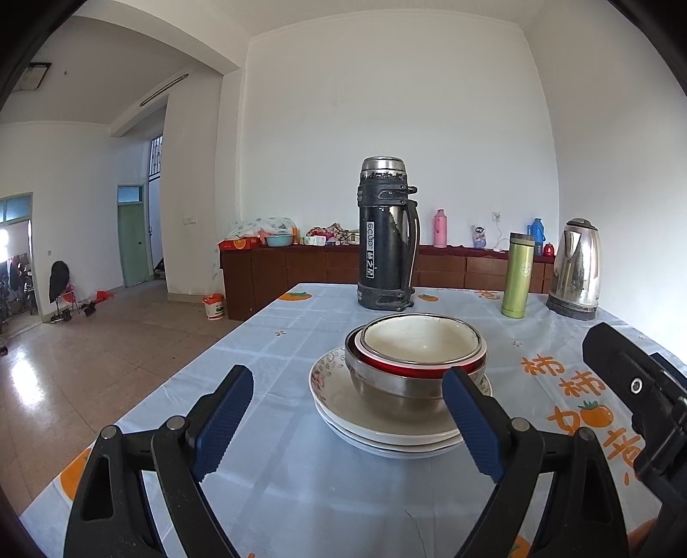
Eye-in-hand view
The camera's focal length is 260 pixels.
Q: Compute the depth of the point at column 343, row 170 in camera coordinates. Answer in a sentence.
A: The point at column 343, row 170 appears at a camera distance of 2.48 meters.
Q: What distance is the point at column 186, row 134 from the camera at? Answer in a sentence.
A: The depth of the point at column 186, row 134 is 2.70 meters.
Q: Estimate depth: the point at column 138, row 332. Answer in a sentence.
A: Relative to the camera, the point at column 138, row 332 sits at a depth of 2.29 meters.
